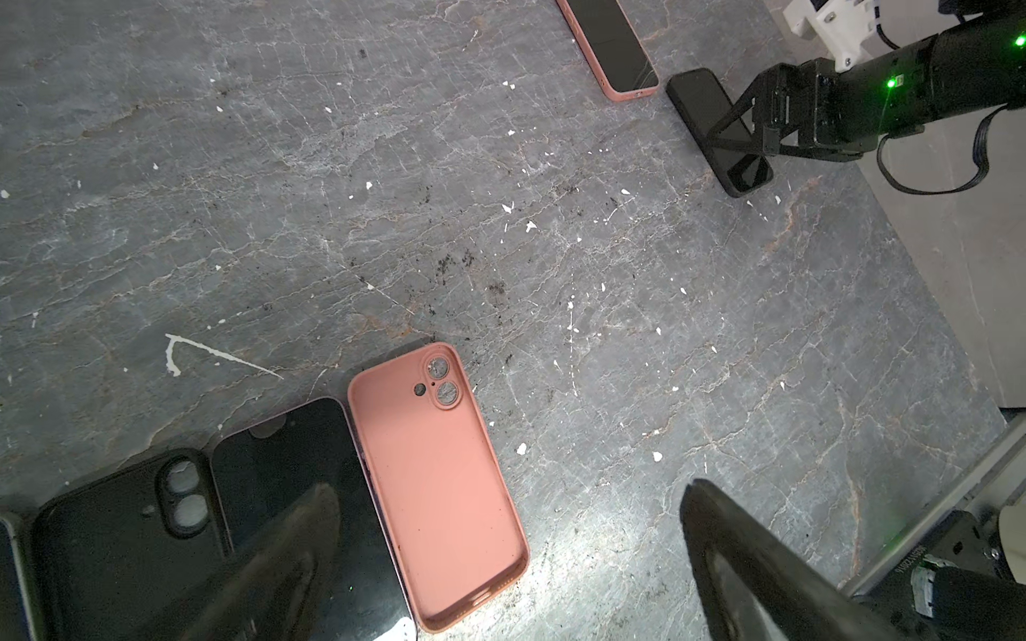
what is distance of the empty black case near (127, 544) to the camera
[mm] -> 184
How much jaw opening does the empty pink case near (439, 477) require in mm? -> 78
